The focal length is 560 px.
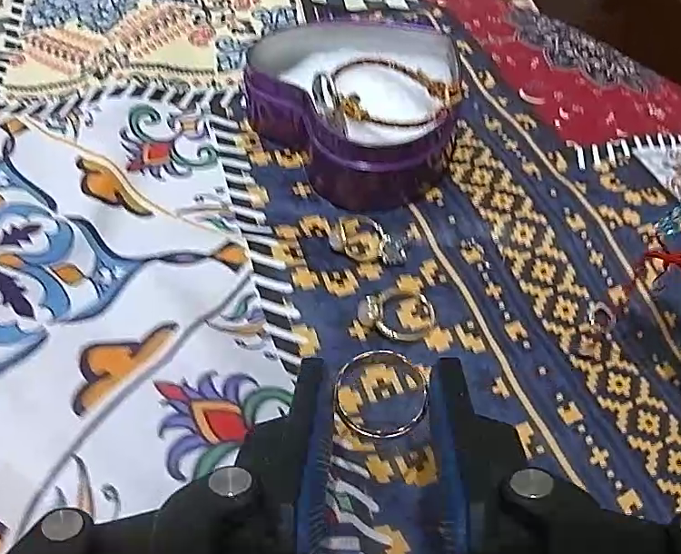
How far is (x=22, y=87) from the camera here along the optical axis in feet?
0.763

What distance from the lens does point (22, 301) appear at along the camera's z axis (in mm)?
155

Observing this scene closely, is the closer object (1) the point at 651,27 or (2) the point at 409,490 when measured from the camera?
(2) the point at 409,490

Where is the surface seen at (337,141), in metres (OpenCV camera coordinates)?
(-0.001, -0.050, 0.203)

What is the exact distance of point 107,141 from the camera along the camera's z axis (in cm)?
21.9

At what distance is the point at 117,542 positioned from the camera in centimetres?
7.2

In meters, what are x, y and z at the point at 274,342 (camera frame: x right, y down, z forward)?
(-0.021, 0.021, 0.177)

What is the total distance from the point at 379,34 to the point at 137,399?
205 mm

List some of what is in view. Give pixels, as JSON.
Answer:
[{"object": "silver ring", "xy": [380, 394]}]

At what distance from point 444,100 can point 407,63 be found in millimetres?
41

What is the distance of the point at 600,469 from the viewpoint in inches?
5.93

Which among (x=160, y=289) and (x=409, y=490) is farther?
(x=160, y=289)

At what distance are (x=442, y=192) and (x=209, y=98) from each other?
0.123 m

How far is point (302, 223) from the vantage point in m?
0.218

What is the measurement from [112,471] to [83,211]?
108 millimetres

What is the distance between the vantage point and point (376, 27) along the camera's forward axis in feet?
0.837

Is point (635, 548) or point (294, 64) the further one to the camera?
point (294, 64)

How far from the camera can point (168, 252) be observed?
7.48 inches
